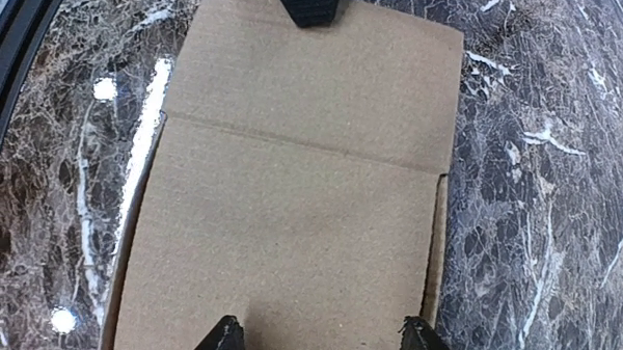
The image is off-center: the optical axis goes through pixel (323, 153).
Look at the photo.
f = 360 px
1. Starting at the gripper's fingertips, how far do you go along each camera axis (x right, y down, z forward) to get to the small bright glare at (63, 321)? Answer in millimeters as x, y, z.
(-137, 37, 46)
